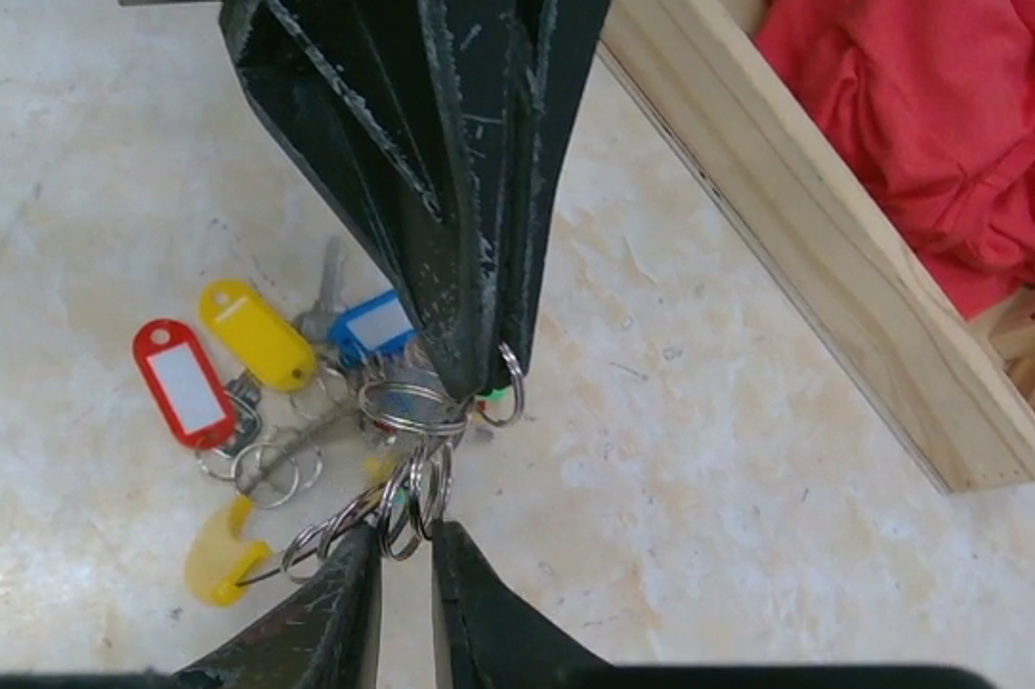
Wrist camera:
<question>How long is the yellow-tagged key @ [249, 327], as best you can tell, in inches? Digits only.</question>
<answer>1.9</answer>
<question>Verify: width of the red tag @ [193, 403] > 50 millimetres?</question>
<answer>no</answer>
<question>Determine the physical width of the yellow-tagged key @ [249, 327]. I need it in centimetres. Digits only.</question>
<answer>2.2</answer>
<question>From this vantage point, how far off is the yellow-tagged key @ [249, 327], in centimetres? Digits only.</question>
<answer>26.5</answer>
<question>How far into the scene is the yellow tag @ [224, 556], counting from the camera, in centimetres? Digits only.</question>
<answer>24.9</answer>
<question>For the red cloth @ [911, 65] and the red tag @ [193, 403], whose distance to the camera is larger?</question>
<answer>red cloth</answer>
